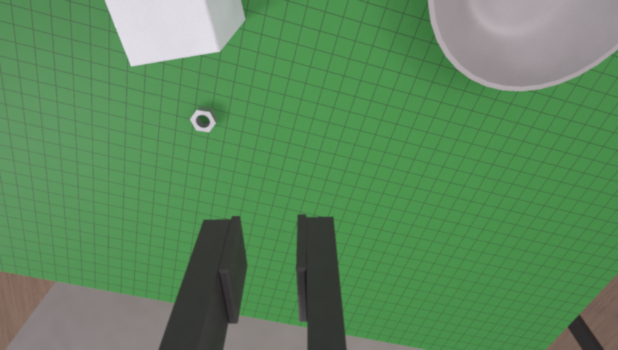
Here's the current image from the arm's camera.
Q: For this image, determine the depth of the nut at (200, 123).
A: 291 millimeters.
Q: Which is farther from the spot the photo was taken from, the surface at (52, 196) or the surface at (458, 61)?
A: The surface at (52, 196).
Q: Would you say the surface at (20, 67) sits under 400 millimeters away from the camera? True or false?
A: True.
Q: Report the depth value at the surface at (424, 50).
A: 266 millimeters.
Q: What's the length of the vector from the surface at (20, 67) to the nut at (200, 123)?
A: 127 millimeters.
